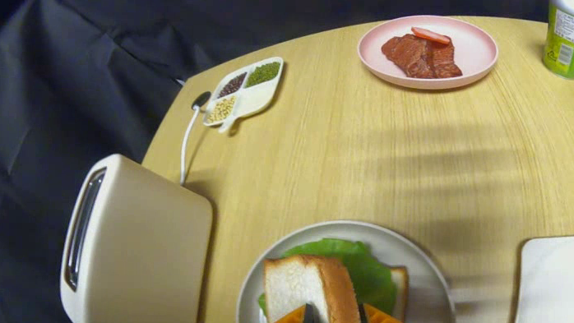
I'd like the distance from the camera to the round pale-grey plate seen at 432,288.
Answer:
163mm
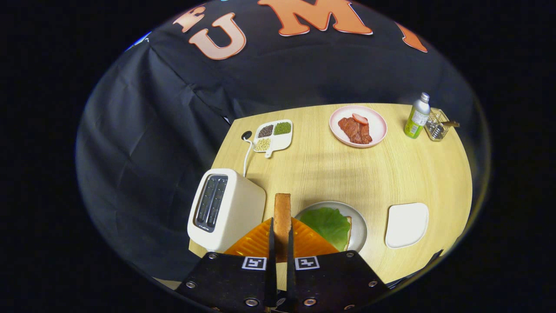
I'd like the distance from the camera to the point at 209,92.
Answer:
765mm
